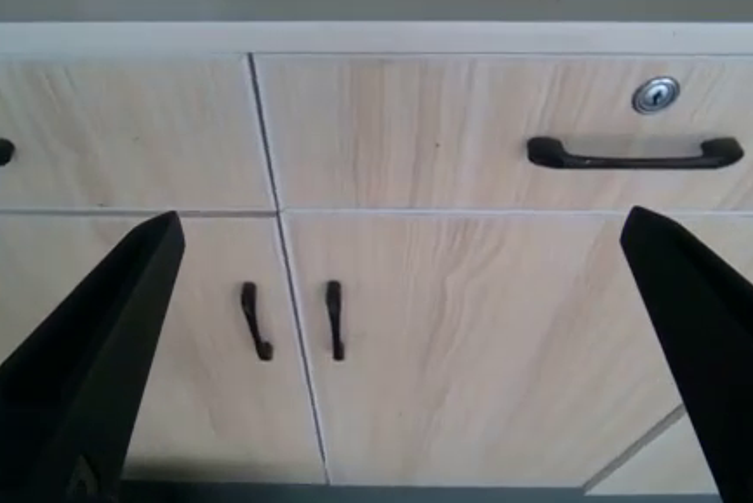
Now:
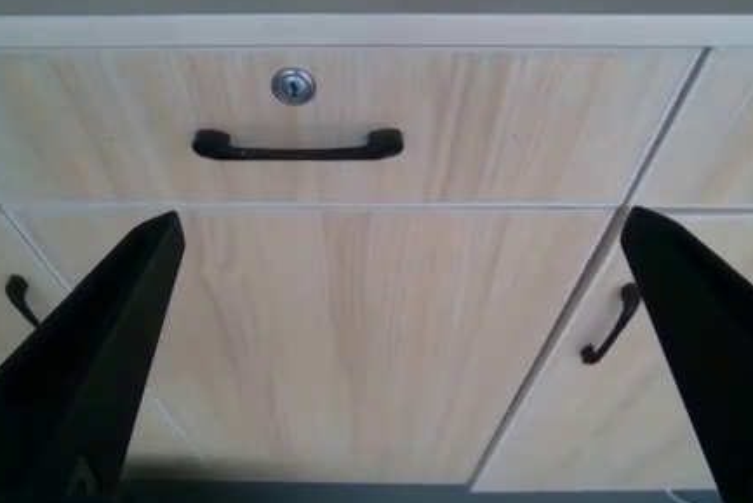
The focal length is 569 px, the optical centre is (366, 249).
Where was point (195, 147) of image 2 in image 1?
[530, 154]
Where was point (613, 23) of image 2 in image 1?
out of view
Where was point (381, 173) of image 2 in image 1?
[691, 181]
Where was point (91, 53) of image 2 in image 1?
[469, 58]
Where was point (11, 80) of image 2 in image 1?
[367, 86]
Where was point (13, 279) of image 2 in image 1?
[246, 286]
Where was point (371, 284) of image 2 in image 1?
[612, 292]
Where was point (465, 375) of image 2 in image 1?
[650, 381]
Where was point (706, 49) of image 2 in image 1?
out of view
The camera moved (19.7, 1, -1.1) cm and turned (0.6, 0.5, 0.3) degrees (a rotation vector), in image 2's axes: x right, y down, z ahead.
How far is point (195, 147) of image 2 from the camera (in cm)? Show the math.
Match in image 1: (530, 154)
Lens distortion: small
With the camera's turn undone = (530, 154) rotated by (-0.6, -0.5, -0.3) degrees = (524, 160)
Shift in x = 524 - 195 = 329 px
Pixels from centre = 524 - 366 = 158 px
Depth = (focal length · move right - pixels from centre · move ahead) / shift = (569 · 19.7 - 158 · (-1.1)) / 329 = (11209.3 - (-173.8)) / 329 = 11383.1 / 329 = 34.6 cm
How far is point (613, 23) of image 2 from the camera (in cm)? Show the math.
Match in image 1: out of view, so can't triangulate
Depth ≈ 29.9 cm
